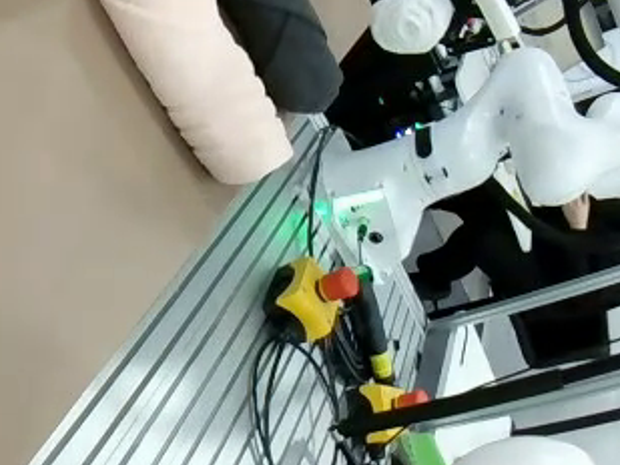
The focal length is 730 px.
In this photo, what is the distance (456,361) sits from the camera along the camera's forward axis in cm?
130.7

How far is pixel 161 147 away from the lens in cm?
54.4

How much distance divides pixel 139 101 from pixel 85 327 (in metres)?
0.197

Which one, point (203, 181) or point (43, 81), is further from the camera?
point (203, 181)

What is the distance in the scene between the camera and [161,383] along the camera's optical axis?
0.673 m

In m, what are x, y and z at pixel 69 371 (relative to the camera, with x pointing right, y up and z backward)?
(-0.138, -0.081, -0.400)

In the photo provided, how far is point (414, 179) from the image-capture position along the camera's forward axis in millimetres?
1086

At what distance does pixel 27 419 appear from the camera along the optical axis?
363 mm

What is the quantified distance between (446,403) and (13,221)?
22.02 inches

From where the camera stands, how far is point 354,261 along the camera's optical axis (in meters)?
1.080

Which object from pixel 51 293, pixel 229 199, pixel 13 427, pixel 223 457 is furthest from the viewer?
pixel 223 457

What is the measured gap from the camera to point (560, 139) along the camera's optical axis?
933mm

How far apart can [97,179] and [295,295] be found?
0.429 meters

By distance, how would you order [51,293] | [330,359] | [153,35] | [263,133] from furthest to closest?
1. [330,359]
2. [263,133]
3. [153,35]
4. [51,293]

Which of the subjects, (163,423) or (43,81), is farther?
(163,423)

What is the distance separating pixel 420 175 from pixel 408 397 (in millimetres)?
326

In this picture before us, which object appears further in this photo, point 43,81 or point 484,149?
point 484,149

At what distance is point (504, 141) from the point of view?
3.325 ft

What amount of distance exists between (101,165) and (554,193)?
0.688 meters

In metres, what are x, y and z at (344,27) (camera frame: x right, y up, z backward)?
(0.054, 0.290, -1.009)

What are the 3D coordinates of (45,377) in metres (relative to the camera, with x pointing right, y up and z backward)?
(-0.147, -0.082, -0.383)

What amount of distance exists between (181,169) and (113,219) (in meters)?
0.101

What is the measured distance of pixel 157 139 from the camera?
544mm
